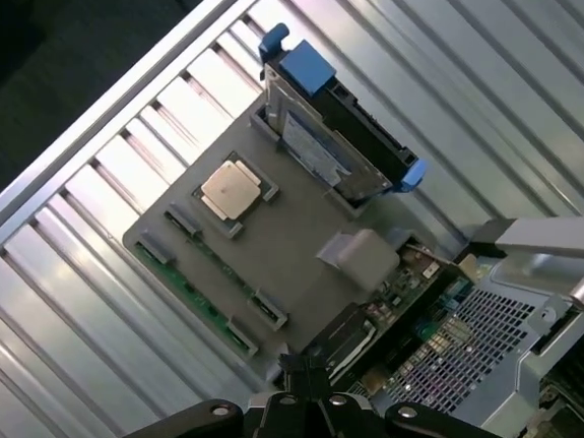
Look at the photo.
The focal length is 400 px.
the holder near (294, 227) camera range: 37 centimeters
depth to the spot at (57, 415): 36 centimeters
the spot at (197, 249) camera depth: 37 centimeters
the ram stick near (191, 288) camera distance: 36 centimeters
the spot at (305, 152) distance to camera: 32 centimeters
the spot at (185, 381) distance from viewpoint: 37 centimeters
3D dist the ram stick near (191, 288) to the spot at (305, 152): 16 centimeters
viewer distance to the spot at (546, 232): 28 centimeters
